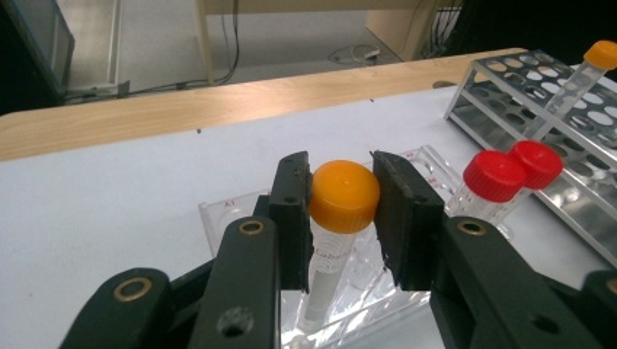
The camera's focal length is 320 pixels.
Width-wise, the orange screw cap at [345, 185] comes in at 2cm.
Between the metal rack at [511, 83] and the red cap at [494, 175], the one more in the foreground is the red cap.
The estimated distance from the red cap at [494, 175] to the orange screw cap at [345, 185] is 6cm.
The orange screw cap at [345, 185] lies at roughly 10cm from the camera.
